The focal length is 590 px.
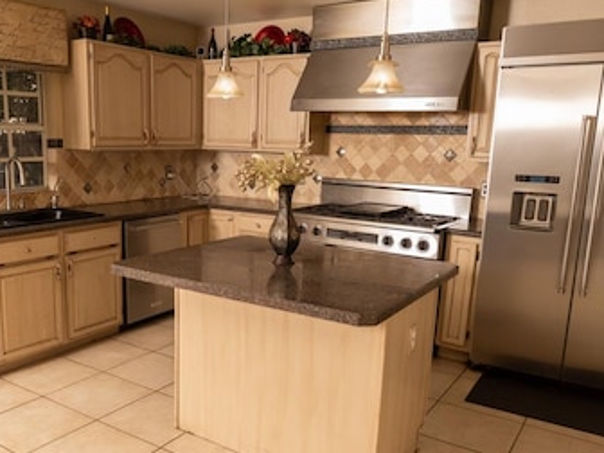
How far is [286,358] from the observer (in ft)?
8.21

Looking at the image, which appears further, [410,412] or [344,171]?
[344,171]

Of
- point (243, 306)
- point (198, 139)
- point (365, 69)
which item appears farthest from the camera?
point (198, 139)

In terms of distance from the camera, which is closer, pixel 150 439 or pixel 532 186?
pixel 150 439

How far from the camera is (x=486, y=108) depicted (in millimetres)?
4033

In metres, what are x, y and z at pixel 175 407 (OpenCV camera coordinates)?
(-0.65, 0.92, 2.90)

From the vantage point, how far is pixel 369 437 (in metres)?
2.34

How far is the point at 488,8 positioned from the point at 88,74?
2737 mm

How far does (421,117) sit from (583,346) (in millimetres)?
1905

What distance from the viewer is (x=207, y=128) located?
5.08m

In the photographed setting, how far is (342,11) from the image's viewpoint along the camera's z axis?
175 inches

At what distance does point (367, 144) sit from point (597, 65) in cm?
174

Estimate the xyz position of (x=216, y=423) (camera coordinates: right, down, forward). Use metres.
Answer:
(-0.42, 0.95, 2.75)

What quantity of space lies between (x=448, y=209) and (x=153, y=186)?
8.17 ft

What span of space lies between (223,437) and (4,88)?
2853mm

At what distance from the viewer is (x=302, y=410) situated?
2.50m

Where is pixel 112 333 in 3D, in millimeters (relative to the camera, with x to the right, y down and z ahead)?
(-1404, 790, 4160)

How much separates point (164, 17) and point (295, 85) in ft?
4.50

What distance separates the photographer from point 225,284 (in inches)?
89.3

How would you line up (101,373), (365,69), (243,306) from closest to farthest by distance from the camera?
(243,306) → (101,373) → (365,69)

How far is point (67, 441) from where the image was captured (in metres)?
2.68

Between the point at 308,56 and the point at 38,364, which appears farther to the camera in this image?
the point at 308,56

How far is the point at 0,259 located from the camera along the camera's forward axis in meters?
3.25
